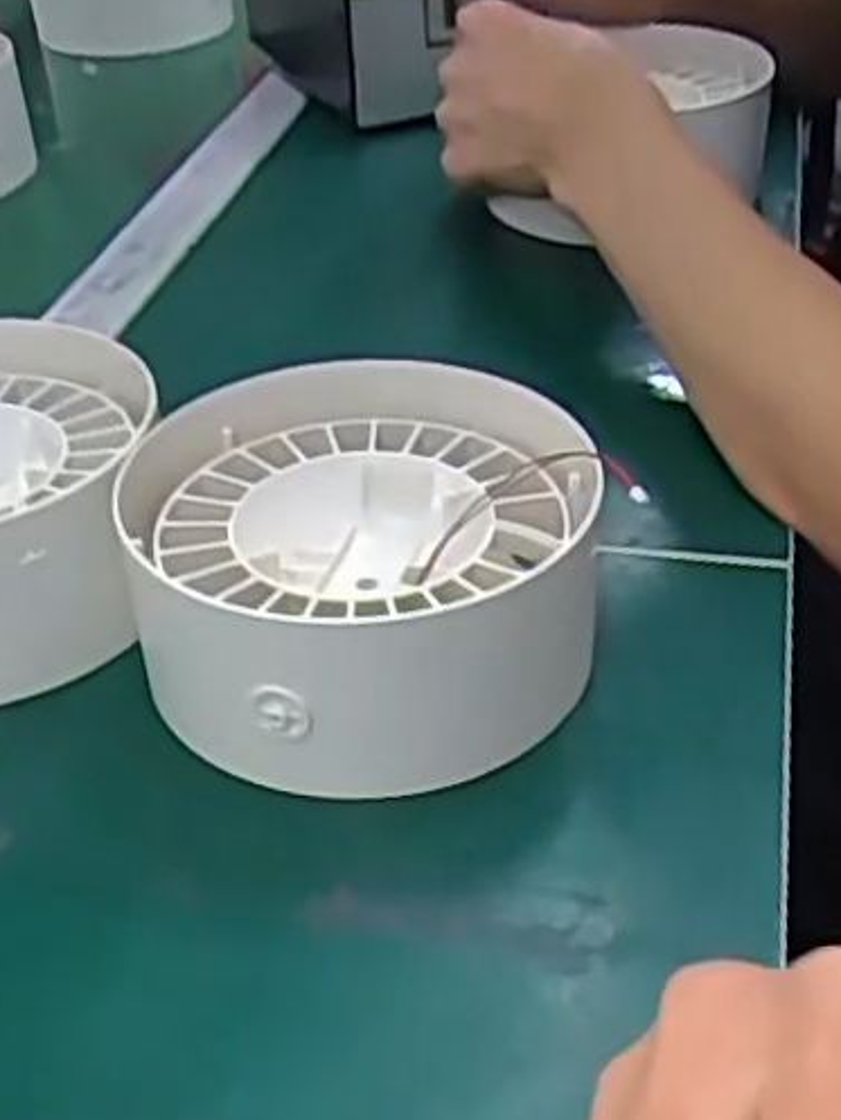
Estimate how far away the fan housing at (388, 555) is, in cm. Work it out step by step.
Edge pixels: (127, 580), (599, 580)
Physical size ≈ 14.3 cm
Size in pixels = 599 − 127 = 472 px
Focal length ≈ 1380 px
Distance from the camera = focal length × physical size ÷ size in pixels = 1380 × 14.3 ÷ 472 = 41.8 cm
